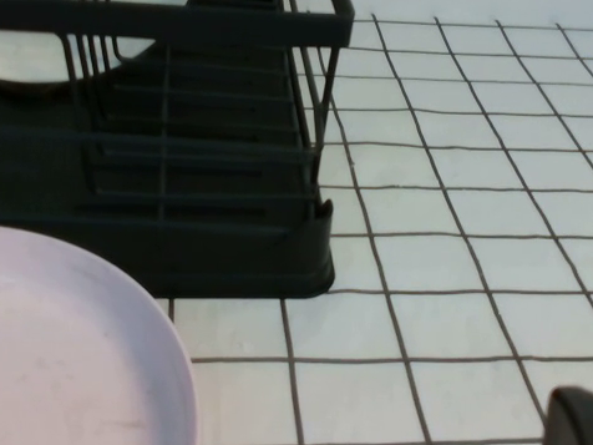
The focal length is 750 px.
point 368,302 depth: 0.341 metres
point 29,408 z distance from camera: 0.270 metres
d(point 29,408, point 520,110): 0.346 metres
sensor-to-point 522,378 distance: 0.318 metres
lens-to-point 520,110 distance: 0.481 metres
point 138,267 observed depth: 0.323 metres
